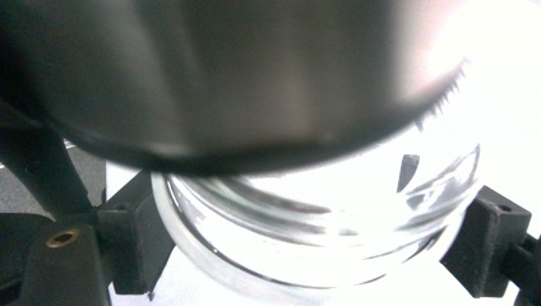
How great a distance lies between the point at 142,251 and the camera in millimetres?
67

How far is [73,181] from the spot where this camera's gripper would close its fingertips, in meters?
0.433

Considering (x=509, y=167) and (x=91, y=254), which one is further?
(x=509, y=167)

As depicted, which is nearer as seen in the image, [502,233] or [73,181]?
[502,233]

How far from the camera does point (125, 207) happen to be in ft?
0.215

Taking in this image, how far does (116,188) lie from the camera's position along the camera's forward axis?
217 mm

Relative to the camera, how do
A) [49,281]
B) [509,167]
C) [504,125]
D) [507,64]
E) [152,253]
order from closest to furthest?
[49,281]
[152,253]
[509,167]
[504,125]
[507,64]

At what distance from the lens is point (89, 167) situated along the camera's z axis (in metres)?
1.062

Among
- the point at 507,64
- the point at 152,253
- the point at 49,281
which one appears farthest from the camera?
the point at 507,64

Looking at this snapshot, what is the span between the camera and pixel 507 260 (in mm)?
68

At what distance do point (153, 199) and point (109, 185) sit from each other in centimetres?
17.6

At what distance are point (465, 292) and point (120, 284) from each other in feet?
0.597

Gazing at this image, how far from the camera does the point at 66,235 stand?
6.0 cm

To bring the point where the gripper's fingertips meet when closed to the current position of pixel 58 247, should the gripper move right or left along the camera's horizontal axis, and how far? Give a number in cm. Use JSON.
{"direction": "left", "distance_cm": 5.2}

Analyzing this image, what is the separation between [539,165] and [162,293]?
286 millimetres

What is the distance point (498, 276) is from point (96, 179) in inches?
46.91

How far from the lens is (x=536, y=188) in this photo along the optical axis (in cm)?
19.9

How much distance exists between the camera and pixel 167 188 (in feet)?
0.245

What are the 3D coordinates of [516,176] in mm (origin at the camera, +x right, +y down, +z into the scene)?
(185, 18, 207)

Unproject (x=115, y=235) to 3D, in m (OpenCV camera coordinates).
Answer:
(-0.036, 0.019, 0.064)

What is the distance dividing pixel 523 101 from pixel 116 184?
0.370 m

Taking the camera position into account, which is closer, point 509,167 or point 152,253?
point 152,253

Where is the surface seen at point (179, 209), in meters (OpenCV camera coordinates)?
(-0.024, 0.015, 0.072)

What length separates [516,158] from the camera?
21.8 centimetres

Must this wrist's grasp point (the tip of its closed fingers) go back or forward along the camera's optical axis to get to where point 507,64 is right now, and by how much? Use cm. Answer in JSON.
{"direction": "forward", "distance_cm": 17.6}

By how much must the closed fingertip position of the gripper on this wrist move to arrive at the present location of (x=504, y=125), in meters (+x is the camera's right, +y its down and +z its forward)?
(0.197, -0.030, 0.129)
